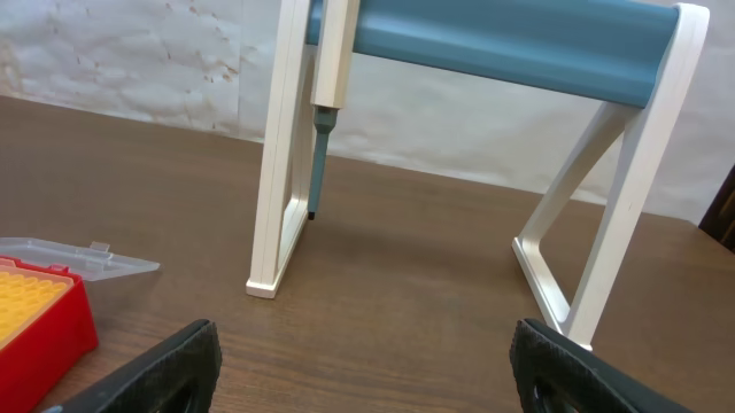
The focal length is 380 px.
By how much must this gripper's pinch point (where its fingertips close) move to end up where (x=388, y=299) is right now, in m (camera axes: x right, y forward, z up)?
(0.022, 0.252, -0.055)

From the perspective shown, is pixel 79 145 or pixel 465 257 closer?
pixel 465 257

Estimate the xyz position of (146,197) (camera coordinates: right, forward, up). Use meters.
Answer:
(-0.251, 0.428, 0.012)

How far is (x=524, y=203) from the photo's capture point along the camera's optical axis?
1.908ft

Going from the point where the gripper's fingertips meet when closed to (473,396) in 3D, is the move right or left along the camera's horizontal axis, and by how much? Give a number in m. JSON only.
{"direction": "right", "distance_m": 0.081}

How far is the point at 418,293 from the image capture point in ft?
1.206

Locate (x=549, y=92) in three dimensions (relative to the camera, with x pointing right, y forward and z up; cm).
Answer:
(27.4, 55.6, 17.3)

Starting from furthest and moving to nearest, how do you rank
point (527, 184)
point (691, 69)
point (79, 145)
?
point (527, 184) > point (79, 145) > point (691, 69)

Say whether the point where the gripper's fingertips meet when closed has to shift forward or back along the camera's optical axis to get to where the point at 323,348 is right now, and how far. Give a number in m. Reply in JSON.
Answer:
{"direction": "forward", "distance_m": 0.194}

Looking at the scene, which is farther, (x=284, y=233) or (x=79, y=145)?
(x=79, y=145)

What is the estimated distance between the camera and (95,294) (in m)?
0.299

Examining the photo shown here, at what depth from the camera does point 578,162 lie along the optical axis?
0.371 meters

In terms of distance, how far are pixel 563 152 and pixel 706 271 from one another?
0.244m

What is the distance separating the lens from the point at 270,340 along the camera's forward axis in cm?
29.2

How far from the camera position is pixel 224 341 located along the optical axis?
0.284 m

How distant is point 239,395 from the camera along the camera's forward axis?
0.250 metres

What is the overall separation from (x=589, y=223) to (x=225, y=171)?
535 millimetres

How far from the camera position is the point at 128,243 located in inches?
14.07

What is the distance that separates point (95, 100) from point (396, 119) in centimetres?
48.6

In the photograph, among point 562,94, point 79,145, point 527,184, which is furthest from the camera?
point 527,184

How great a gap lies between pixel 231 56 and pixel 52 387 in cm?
47.0

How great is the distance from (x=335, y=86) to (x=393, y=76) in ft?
1.035

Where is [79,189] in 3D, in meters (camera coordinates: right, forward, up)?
(-0.321, 0.420, 0.021)

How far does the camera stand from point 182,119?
606 mm

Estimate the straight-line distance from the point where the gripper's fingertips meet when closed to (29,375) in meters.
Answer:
0.226

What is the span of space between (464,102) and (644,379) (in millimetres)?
405

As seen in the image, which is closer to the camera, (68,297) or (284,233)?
(68,297)
